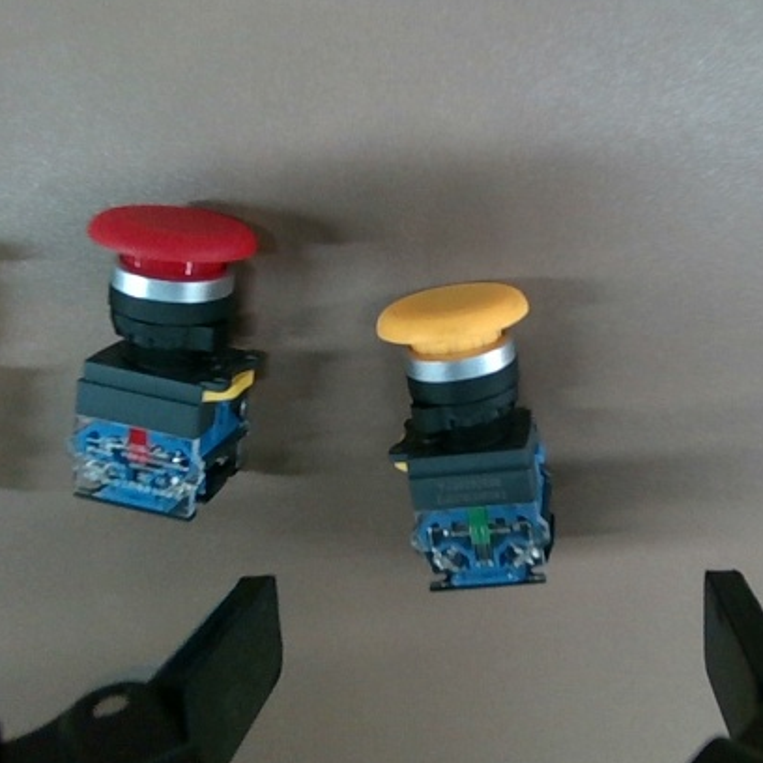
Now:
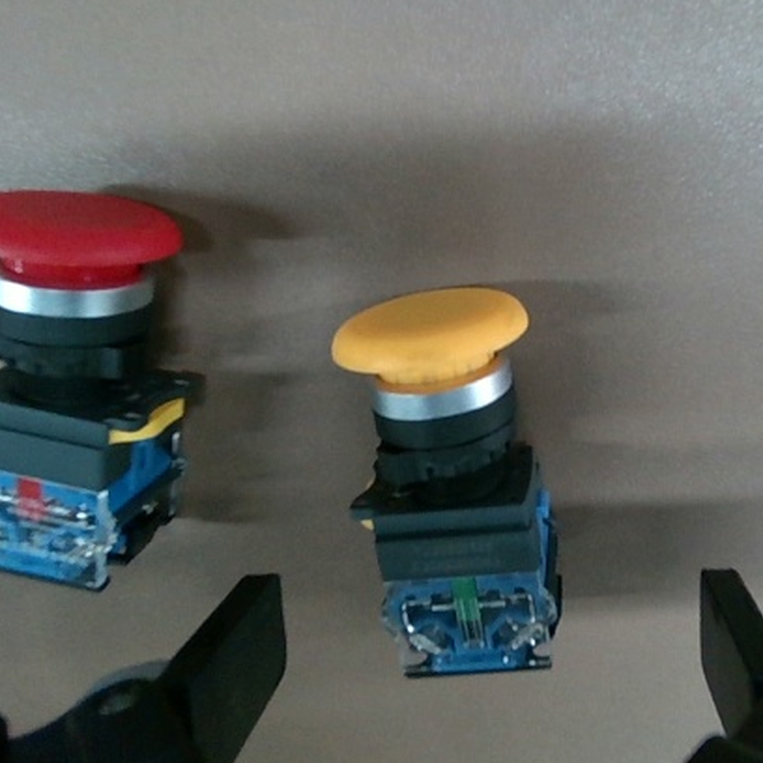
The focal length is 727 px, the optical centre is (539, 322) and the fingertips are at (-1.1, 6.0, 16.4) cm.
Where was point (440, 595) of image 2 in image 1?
[458, 523]
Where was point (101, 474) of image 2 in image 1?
[196, 425]
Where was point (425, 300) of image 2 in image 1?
[446, 291]
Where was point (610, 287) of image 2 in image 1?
[593, 282]
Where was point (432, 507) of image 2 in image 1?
[453, 452]
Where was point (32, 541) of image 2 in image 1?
[138, 479]
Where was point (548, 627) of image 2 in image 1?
[544, 549]
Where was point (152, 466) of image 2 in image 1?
[227, 425]
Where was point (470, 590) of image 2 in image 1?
[482, 519]
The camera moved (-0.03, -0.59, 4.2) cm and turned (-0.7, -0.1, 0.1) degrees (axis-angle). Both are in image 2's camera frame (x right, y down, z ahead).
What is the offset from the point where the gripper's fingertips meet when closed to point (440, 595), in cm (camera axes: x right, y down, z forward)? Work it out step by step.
In image 1: (458, 523)
Lens distortion: small
With the camera's turn undone = (458, 523) rotated by (0.7, 0.1, -0.1) degrees = (460, 514)
Parallax in y = 514 - 595 = -81 px
Pixels from centre = 514 - 322 = 192 px
Depth = (focal length * move down - pixels from centre * move ahead) / parallax = (727 * (-0.59) - 192 * 4.2) / (-81) = (-428.93 - 806.4) / (-81) = -1235.33 / (-81) = 15.3 cm
Right of the camera = (x - centre x) * depth / focal length = (440 - 539) * 15.3 / 727 = -2.1 cm
Down from the camera = (y - centre y) * depth / focal length = (595 - 322) * 15.3 / 727 = 5.7 cm
Offset = (right, down, depth) - fingertips = (-2.1, 5.7, 15.3) - (-1.1, 6.0, 16.4) = (-1.0, -0.3, -1.1) cm
Between the fingers? yes
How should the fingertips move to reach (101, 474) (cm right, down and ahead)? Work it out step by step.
In image 1: (196, 425)
Lens distortion: small
With the camera's turn undone = (196, 425) rotated by (0.7, 0.1, -0.1) degrees = (198, 416)
Parallax in x = 198 - 101 = 97 px
Pixels from centre = 198 - 539 = -341 px
Depth = (focal length * move right - pixels from centre * move ahead) / parallax = (727 * (-0.03) - (-341) * 4.2) / 97 = (-21.81 - (-1432.2)) / 97 = 1410.39 / 97 = 14.5 cm
Right of the camera = (x - centre x) * depth / focal length = (101 - 539) * 14.5 / 727 = -8.7 cm
Down from the camera = (y - centre y) * depth / focal length = (474 - 322) * 14.5 / 727 = 3.0 cm
Offset = (right, down, depth) - fingertips = (-8.7, 3.0, 14.5) - (-1.1, 6.0, 16.4) = (-7.6, -3.0, -1.9) cm
Between the fingers? no
